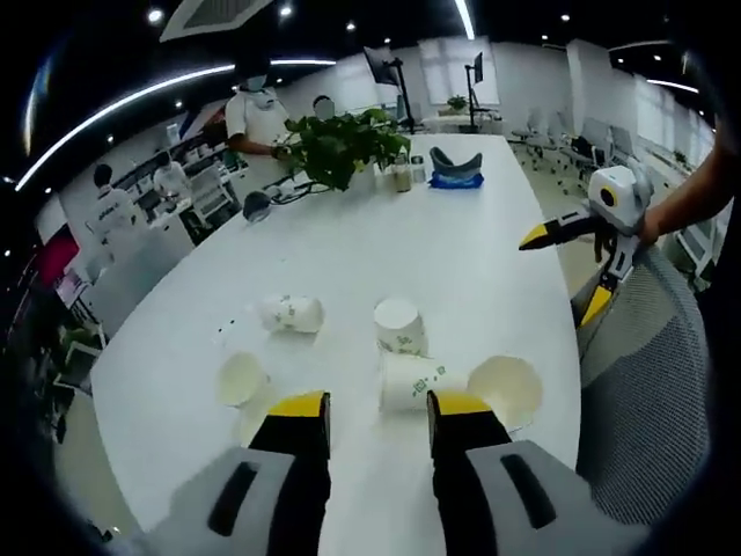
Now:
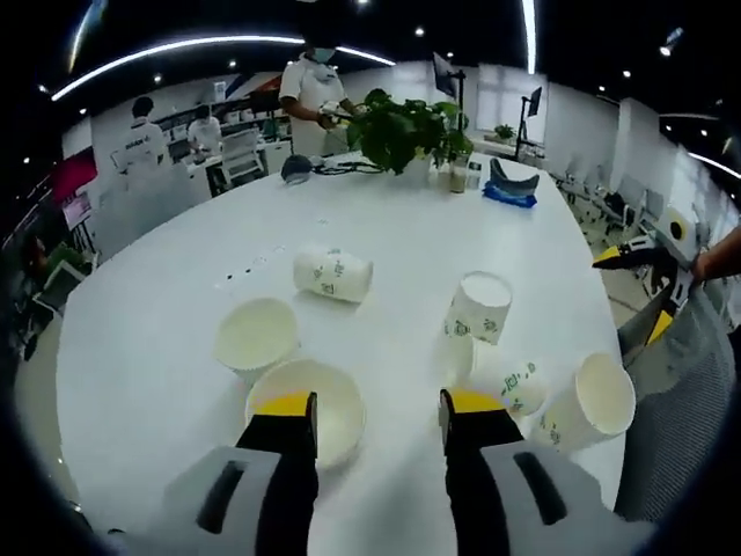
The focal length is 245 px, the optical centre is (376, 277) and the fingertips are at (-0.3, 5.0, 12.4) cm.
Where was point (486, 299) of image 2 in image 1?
[392, 322]
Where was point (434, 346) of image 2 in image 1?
[377, 358]
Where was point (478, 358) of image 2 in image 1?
[391, 372]
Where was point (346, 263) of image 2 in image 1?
[296, 306]
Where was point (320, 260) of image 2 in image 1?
[276, 307]
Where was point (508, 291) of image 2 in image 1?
[416, 307]
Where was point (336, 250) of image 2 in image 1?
[287, 297]
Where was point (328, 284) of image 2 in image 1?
[288, 324]
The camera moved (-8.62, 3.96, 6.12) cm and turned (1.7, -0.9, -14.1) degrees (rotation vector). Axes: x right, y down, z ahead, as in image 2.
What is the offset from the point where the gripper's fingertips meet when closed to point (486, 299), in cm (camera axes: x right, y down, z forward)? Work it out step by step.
Same point in image 1: (392, 322)
Lens distortion: too large to triangulate
Depth ≈ 20.0 cm
Right of the camera ≈ 9.8 cm
Down from the camera ≈ 1.9 cm
Offset = (right, down, depth) - fingertips = (9.8, 1.9, 20.0) - (-0.3, 5.0, 12.4) = (10.1, -3.1, 7.6) cm
Would closing now pinch that exact spot? no
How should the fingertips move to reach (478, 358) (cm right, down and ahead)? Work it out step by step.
Same point in image 1: (391, 372)
Lens distortion: too large to triangulate
Depth ≈ 16.7 cm
Right of the camera ≈ 7.8 cm
Down from the camera ≈ 6.1 cm
Offset = (right, down, depth) - fingertips = (7.8, 6.1, 16.7) - (-0.3, 5.0, 12.4) = (8.1, 1.1, 4.3) cm
Would closing now pinch that exact spot? no
